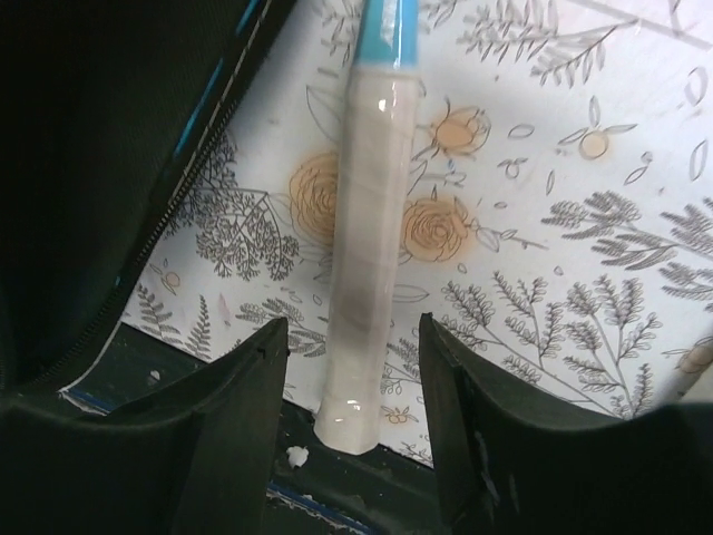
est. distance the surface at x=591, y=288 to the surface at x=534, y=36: 9.6cm
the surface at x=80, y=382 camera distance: 25.2cm
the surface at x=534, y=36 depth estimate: 14.4cm
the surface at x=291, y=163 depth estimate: 17.7cm
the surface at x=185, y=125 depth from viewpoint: 14.4cm
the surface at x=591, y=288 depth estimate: 17.3cm
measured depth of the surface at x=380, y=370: 19.2cm
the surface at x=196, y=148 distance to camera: 14.9cm
